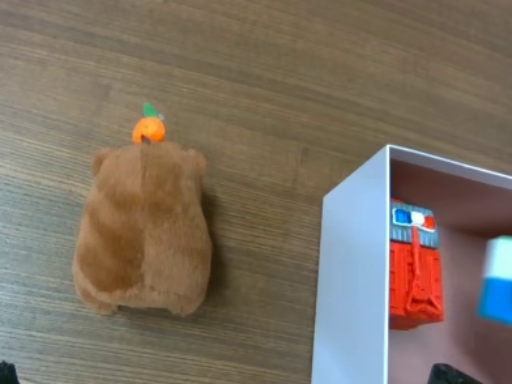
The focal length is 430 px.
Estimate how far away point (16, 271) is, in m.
0.28
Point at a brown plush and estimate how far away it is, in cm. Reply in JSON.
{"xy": [143, 246], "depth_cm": 21.8}
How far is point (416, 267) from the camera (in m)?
0.26
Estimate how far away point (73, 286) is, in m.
0.28
